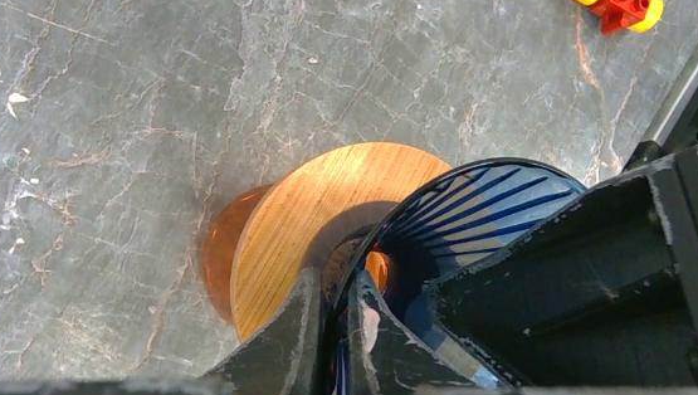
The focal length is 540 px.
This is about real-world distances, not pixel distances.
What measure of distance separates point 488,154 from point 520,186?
204mm

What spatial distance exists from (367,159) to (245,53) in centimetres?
15.8

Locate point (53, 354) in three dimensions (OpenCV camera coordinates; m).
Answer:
(-0.154, 0.082, 0.278)

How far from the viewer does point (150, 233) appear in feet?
0.96

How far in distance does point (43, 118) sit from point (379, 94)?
188mm

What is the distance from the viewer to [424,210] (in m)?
0.17

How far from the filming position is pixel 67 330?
0.918 feet

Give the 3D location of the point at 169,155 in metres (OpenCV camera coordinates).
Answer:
(-0.099, -0.023, 0.298)

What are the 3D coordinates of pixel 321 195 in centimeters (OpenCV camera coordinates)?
(-0.9, -0.1, 17.9)

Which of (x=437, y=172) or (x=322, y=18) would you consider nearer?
(x=437, y=172)

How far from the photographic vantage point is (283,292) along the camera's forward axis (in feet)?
0.57

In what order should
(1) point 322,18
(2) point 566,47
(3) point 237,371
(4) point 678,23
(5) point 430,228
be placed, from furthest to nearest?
(4) point 678,23, (2) point 566,47, (1) point 322,18, (5) point 430,228, (3) point 237,371

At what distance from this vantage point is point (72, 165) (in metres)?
0.28

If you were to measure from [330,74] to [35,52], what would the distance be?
158 millimetres

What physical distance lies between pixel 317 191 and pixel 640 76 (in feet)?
1.10

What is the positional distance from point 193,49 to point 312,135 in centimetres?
8.2

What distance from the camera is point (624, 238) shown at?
122mm

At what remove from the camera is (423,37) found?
0.35m

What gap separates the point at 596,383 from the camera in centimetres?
12.1

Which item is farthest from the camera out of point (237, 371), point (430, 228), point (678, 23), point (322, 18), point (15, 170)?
point (678, 23)

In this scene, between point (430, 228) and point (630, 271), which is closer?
point (630, 271)

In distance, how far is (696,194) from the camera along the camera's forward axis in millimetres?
101

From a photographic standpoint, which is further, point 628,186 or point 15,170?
point 15,170
